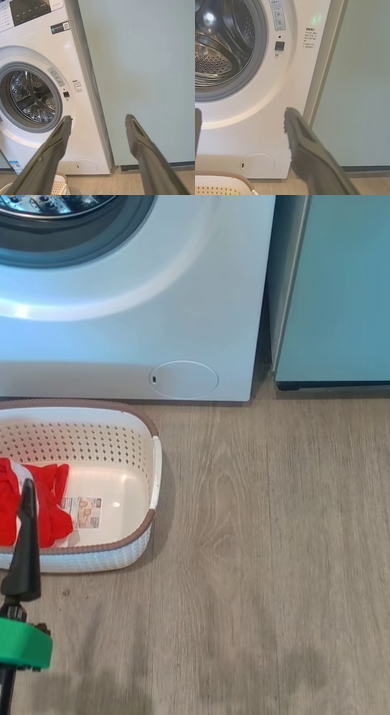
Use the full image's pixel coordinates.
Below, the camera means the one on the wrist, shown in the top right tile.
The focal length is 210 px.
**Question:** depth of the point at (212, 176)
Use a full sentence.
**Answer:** As far as I can tell, the point at (212, 176) is 540 mm from the camera.

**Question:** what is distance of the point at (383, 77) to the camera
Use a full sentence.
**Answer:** Measured from the camera, the point at (383, 77) is 637 mm away.

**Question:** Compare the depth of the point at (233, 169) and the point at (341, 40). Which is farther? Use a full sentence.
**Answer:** Of the point at (233, 169) and the point at (341, 40), the more remote from the camera is the point at (233, 169).

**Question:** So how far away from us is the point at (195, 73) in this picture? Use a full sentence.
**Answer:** The depth at the point at (195, 73) is 499 mm.

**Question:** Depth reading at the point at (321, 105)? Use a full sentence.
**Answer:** As far as I can tell, the point at (321, 105) is 627 mm from the camera.

